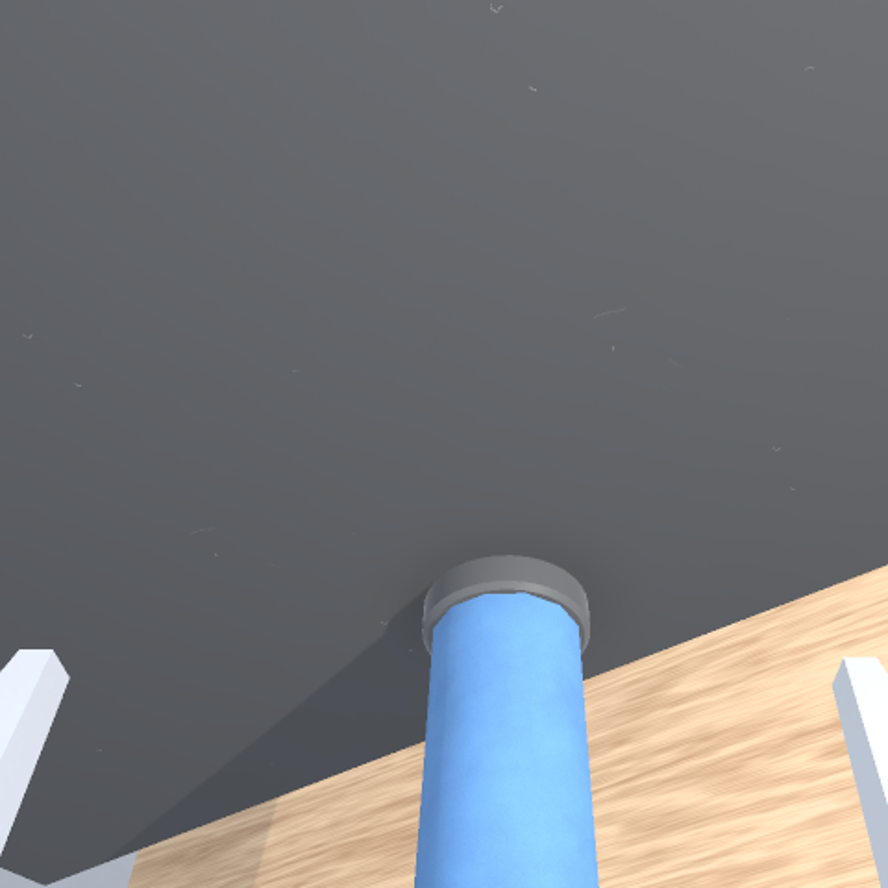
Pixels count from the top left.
How deep is the surface at (509, 618) relative to the fingertips, in the gripper's pointing direction?
1. 0.8 inches
2. 3.8 inches
3. 8.1 inches
4. 1.8 inches
Answer: 3. 8.1 inches
teleop check: sideways distance from claw to the surface at (309, 607)?
1. 4.3 inches to the right
2. 4.3 inches to the left
Answer: 2. 4.3 inches to the left
I need the approach-axis distance from the fingertips to the surface at (309, 607).
1. 2.0 inches
2. 4.3 inches
3. 9.3 inches
Answer: 3. 9.3 inches
